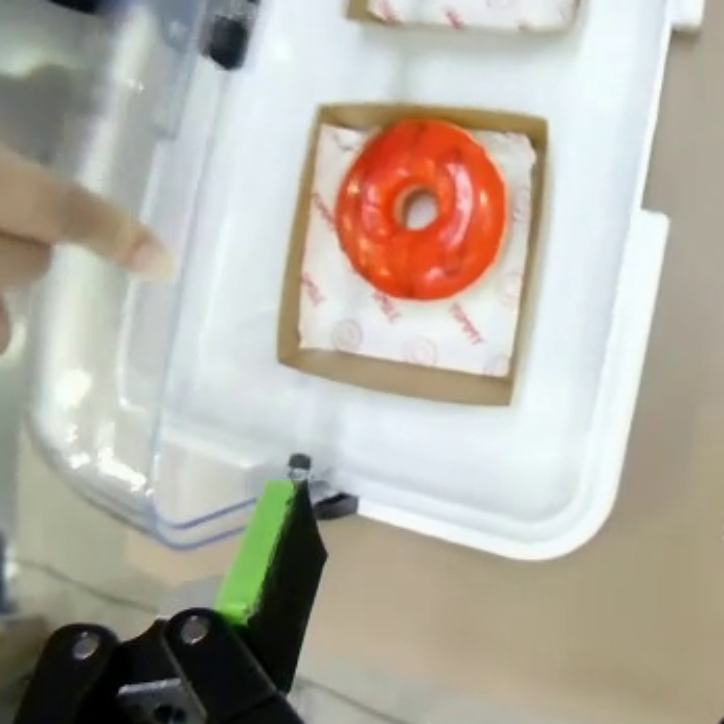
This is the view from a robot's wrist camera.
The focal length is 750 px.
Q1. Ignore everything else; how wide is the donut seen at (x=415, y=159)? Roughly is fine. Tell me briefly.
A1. Best guess: 9 cm.

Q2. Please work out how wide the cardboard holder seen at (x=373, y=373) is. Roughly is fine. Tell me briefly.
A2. 13 cm

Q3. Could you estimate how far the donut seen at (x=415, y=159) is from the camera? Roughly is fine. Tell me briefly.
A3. Estimated at 37 cm.

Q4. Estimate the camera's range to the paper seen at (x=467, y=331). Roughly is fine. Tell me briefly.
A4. Approximately 40 cm.

